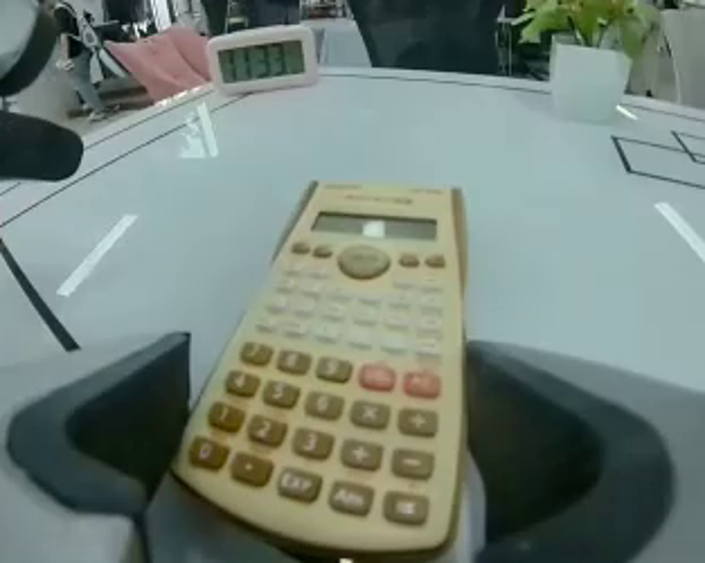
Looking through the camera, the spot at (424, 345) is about 0.108 m away.
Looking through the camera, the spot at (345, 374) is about 0.101 m away.
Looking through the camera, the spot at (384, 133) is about 0.257 m away.
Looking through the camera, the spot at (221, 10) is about 1.980 m away.
